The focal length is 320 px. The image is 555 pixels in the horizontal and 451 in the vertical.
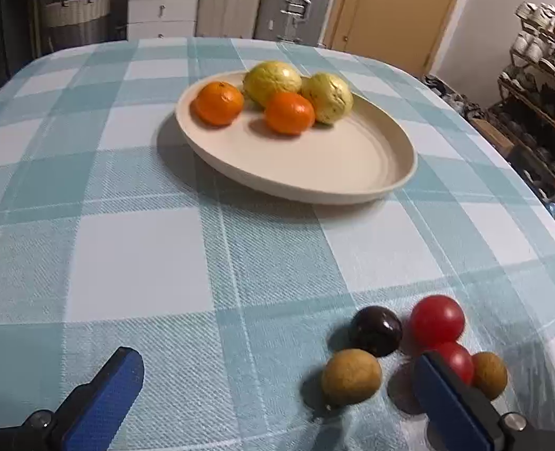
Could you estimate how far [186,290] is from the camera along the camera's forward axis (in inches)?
7.14

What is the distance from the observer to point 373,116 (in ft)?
1.124

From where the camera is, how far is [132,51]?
0.437 meters

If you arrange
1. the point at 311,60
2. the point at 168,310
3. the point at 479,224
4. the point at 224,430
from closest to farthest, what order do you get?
the point at 224,430
the point at 168,310
the point at 479,224
the point at 311,60

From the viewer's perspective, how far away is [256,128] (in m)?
0.307

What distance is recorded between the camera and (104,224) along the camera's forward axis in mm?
202

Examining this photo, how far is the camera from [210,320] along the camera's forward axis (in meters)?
0.171

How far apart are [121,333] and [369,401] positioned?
0.142 metres

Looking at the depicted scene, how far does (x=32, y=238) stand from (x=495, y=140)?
201.0cm

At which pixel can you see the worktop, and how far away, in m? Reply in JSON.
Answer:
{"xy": [139, 254], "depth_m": 0.191}

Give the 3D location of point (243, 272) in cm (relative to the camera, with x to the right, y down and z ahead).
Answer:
(-2.1, 2.9, 19.8)

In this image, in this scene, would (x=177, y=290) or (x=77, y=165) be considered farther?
(x=77, y=165)

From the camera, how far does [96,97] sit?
12.55 inches

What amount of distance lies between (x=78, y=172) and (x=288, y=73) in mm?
225

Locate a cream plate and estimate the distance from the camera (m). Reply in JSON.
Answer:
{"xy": [339, 174], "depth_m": 0.279}

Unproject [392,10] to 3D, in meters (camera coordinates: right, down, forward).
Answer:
(0.904, -1.757, 2.065)

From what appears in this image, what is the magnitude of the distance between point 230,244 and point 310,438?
0.424ft

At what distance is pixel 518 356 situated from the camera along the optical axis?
0.622 ft

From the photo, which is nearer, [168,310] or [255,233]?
[168,310]
